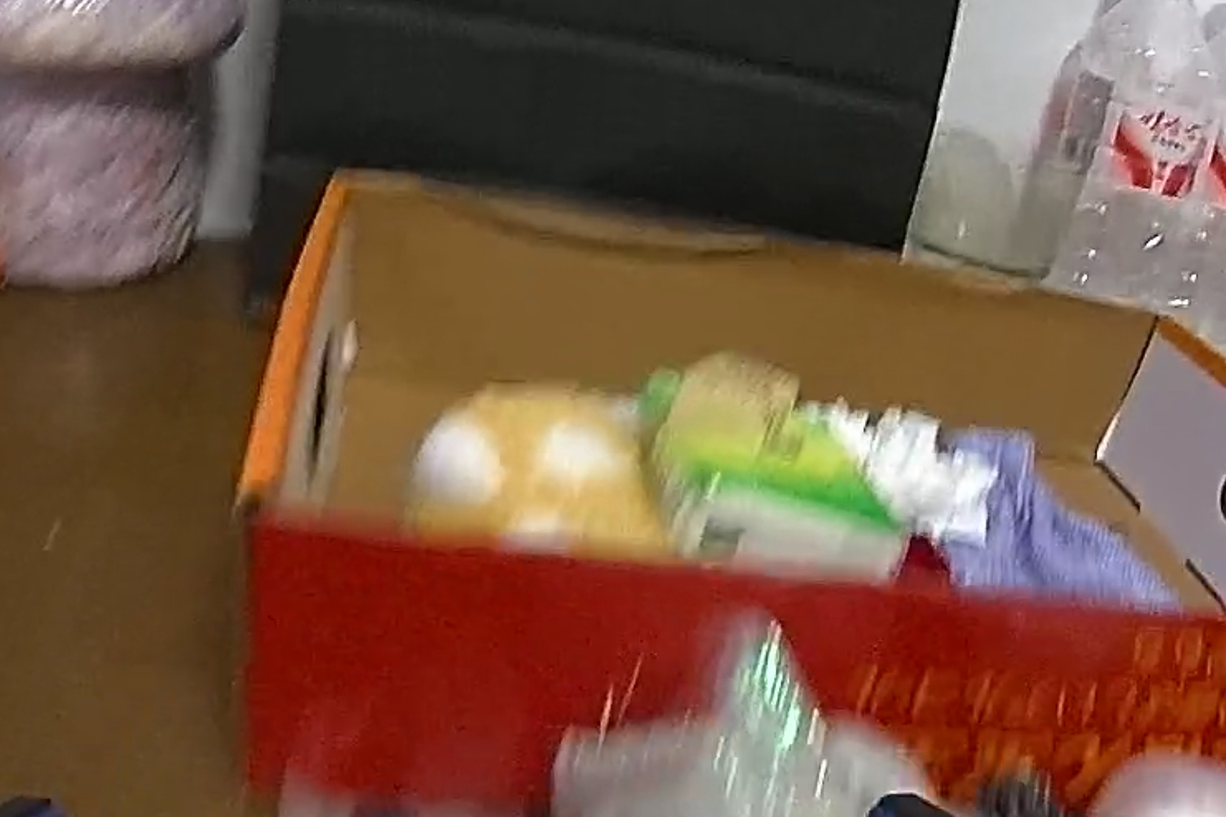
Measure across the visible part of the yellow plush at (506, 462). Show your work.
Physical size ~ 5.3 cm
Edges: (417, 455), (645, 474)
Size in the image = sqrt((645 - 417)**2 + (474 - 455)**2) = 229 px
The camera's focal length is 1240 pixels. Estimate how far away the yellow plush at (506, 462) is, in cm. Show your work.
Depth = focal length * physical size / size in the image = 1240 * 5.3 / 229 = 28.7 cm
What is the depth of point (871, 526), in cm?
25.3
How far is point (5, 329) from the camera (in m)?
0.45
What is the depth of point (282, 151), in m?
0.46
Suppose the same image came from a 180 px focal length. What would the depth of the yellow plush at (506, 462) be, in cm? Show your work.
Depth = focal length * physical size / size in the image = 180 * 5.3 / 229 = 4.2 cm
